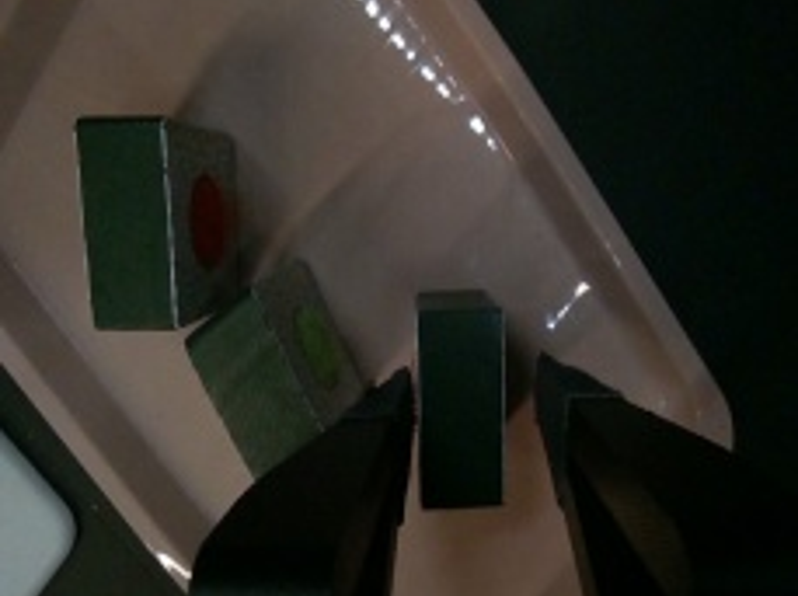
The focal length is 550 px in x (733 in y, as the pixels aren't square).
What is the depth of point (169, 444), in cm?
16.9
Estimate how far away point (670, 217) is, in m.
0.164
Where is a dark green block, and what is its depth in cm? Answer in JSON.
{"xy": [465, 447], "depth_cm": 12.9}
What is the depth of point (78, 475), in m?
0.170
